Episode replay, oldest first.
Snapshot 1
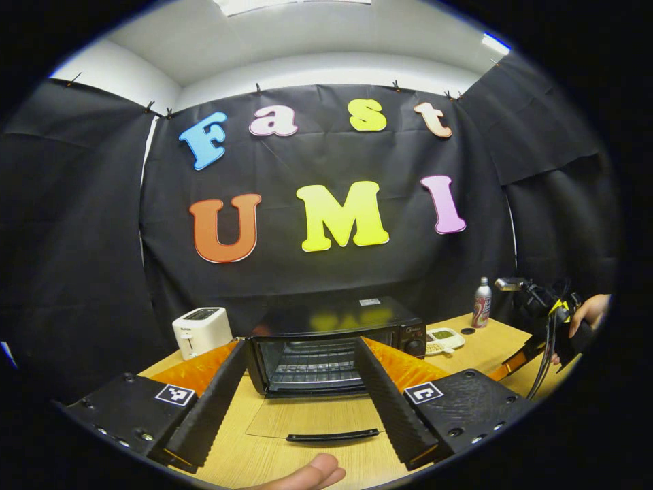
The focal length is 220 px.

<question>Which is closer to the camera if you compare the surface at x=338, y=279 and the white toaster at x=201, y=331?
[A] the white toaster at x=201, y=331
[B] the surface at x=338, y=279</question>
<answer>[A]</answer>
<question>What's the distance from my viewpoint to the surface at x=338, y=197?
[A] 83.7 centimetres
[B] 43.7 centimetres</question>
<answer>[A]</answer>
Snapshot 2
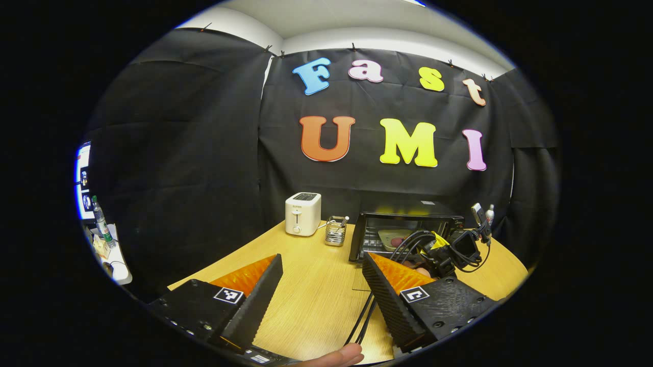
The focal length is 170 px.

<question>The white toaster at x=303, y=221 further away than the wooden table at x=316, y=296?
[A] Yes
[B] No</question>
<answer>[A]</answer>
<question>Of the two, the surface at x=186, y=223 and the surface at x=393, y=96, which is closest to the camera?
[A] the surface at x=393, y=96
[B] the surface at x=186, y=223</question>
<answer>[B]</answer>
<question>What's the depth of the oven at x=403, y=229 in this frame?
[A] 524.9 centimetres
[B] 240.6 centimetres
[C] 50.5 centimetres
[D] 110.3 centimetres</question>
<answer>[C]</answer>
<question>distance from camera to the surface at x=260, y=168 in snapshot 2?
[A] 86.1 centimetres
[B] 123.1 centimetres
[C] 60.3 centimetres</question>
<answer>[A]</answer>
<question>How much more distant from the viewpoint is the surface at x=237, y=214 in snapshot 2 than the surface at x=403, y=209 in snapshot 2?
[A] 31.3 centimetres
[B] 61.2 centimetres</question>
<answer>[A]</answer>
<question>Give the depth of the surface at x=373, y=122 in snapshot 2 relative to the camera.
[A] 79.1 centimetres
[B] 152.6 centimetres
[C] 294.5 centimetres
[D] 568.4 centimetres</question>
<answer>[A]</answer>
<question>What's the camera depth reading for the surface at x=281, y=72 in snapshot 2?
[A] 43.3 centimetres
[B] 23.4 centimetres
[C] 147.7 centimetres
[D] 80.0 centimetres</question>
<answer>[D]</answer>
